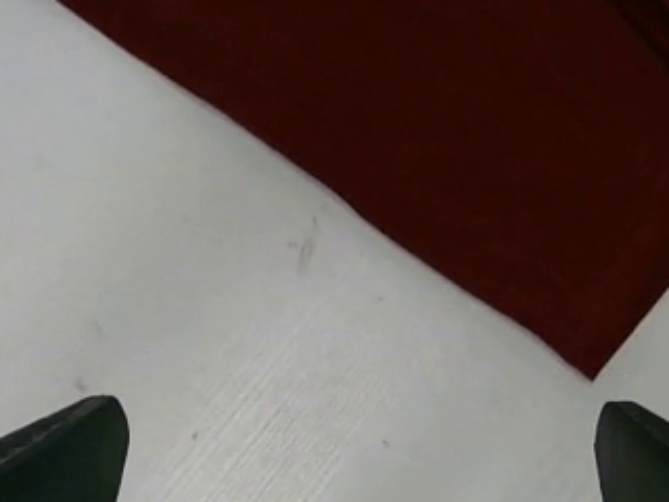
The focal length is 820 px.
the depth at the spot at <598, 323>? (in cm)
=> Roughly 39.6 cm.
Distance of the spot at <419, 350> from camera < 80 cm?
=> Yes.
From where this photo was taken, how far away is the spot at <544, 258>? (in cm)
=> Roughly 40.6 cm.
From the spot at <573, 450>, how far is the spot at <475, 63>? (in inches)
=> Roughly 8.1 in.
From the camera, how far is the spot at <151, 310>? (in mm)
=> Roughly 416 mm.
